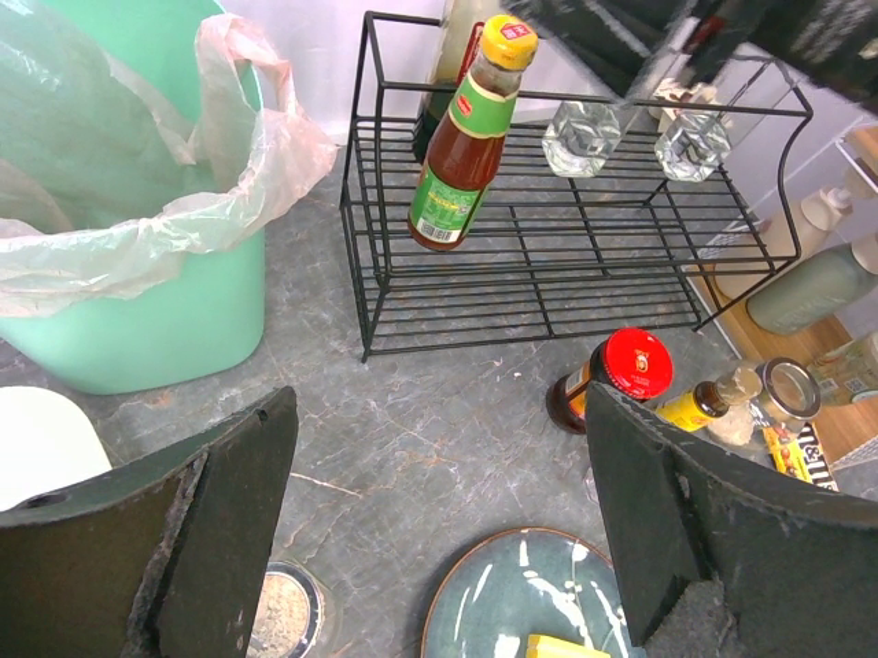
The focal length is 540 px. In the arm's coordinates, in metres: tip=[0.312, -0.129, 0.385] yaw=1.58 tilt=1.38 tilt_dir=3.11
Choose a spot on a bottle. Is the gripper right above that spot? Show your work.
Bottle: pixel (464, 150)
Where the gripper would land: (348, 557)
Offset right in the picture: about 0.040 m
Offset up in the picture: about 0.227 m
Picture right, in the arm's axes = (cos(yaw), sin(yaw)) = (cos(1.58), sin(1.58)) = (-0.009, 1.000)
Picture up, in the arm's axes = (-sin(yaw), cos(yaw)) = (-1.000, -0.009)
Move = offset right * picture right + offset up * picture up = 0.040 * (-0.009, 1.000) + 0.227 * (-1.000, -0.009) = (-0.227, 0.038) m
New position = tip + move = (0.312, -0.129) + (-0.227, 0.038) = (0.085, -0.091) m
Length of the move = sqrt((-0.227)^2 + 0.038^2) = 0.230 m
Lined up (within 0.02 m)? 0.230 >= 0.02, so no
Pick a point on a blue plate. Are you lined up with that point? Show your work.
Blue plate: pixel (528, 581)
Where the gripper would land: (348, 557)
Offset right in the picture: about 0.163 m
Offset up in the picture: about -0.017 m
Picture right, in the arm's axes = (cos(yaw), sin(yaw)) = (cos(1.58), sin(1.58)) = (-0.009, 1.000)
Picture up, in the arm's axes = (-sin(yaw), cos(yaw)) = (-1.000, -0.009)
Move = offset right * picture right + offset up * picture up = 0.163 * (-0.009, 1.000) + (-0.017) * (-1.000, -0.009) = (0.016, 0.163) m
New position = tip + move = (0.312, -0.129) + (0.016, 0.163) = (0.328, 0.034) m
Length of the move = sqrt(0.016^2 + 0.163^2) = 0.164 m
Lined up (within 0.02 m)? 0.164 >= 0.02, so no
